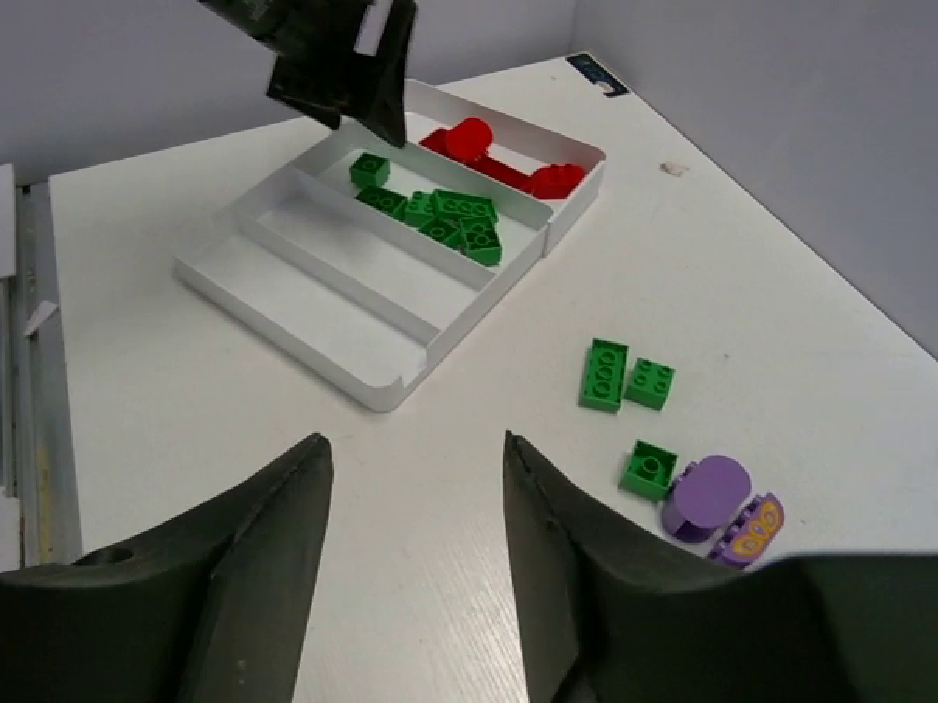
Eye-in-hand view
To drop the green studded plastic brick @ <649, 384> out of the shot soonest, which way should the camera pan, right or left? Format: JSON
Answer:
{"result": "left"}
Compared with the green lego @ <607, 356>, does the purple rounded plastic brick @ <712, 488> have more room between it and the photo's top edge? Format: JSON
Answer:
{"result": "yes"}
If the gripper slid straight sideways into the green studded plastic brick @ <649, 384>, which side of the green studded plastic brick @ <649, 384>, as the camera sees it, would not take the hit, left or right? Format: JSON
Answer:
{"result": "right"}
